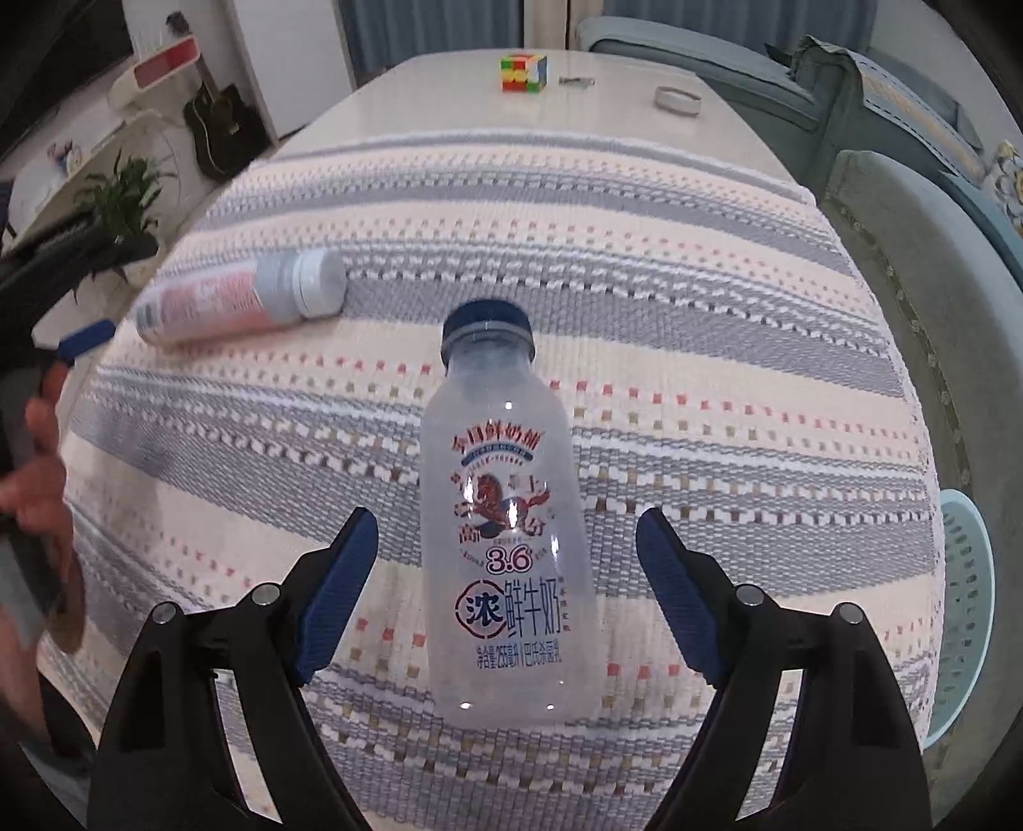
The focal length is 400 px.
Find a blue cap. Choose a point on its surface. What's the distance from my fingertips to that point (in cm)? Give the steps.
Where the fingertips would meet: at (514, 524), depth ≈ 12.9 cm
Blue cap: at (477, 316), depth ≈ 15.6 cm
Ahead = object depth - fingertip depth = 15.6 - 12.9 = 2.7 cm
Right of the fingertips ≈ -1.4 cm
Down from the fingertips ≈ -7.7 cm
Straight-line distance = √(ahead² + right² + down²) = √(2.7² + (-1.4)² + (-7.7)²) = 8.3 cm
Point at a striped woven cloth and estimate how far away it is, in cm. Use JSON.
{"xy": [715, 350], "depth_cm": 19.3}
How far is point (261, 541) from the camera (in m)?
0.152
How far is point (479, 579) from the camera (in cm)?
10.4
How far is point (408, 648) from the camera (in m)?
0.133
